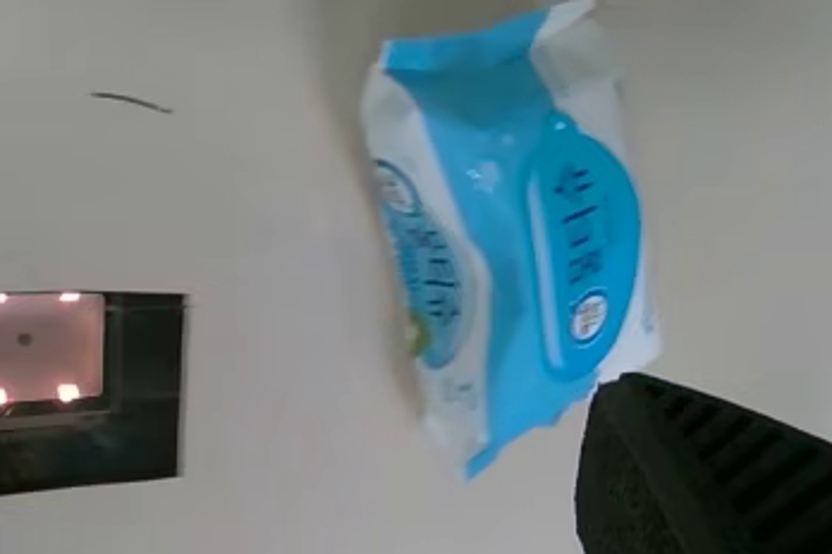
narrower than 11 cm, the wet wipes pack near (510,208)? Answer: yes
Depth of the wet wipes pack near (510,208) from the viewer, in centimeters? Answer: 26.9 cm
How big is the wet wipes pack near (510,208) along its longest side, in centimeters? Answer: 12.4 cm
